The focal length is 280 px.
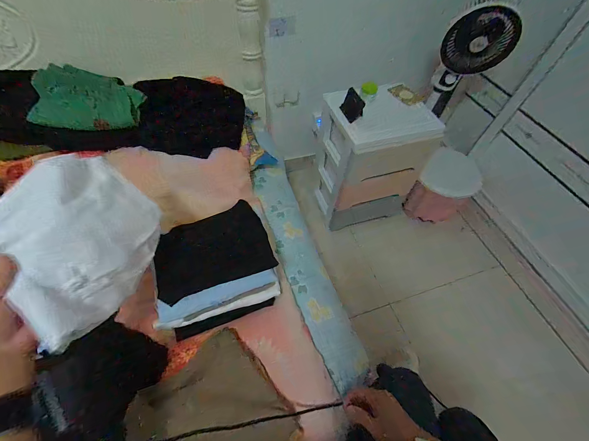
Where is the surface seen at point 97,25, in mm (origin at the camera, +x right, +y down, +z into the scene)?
(-573, -568, 806)

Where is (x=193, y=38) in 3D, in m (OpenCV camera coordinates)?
(-0.329, -0.596, 0.903)

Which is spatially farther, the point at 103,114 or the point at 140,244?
the point at 103,114

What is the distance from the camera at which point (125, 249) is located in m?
0.431

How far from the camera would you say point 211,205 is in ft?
2.334

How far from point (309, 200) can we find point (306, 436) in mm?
998

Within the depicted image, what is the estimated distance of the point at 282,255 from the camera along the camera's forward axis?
2.376 feet

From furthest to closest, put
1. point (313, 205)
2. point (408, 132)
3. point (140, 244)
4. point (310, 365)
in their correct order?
point (313, 205)
point (408, 132)
point (310, 365)
point (140, 244)

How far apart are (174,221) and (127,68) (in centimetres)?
57.7

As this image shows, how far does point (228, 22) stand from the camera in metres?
0.883

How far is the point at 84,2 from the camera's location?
0.764 m

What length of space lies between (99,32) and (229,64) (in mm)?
377

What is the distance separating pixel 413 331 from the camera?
1.045m

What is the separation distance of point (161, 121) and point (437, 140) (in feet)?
3.045

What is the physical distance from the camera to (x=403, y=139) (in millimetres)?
1120

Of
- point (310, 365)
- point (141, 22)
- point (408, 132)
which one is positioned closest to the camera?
point (310, 365)

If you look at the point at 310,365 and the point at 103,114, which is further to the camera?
the point at 103,114

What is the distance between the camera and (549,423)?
0.540 m

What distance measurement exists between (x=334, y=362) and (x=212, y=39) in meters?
1.020

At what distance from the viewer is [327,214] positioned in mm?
1276

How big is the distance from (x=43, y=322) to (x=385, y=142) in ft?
3.835

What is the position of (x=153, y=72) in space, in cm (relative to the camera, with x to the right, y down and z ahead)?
(-46.6, -49.2, 91.6)
